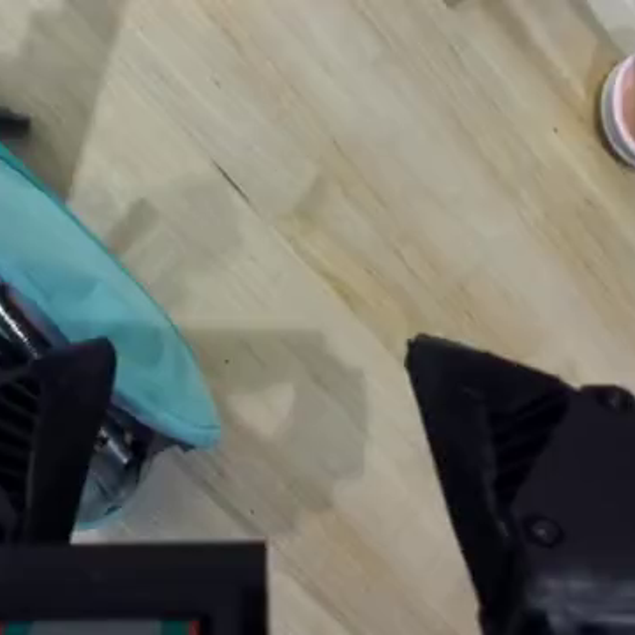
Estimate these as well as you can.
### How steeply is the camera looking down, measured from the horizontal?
69 degrees

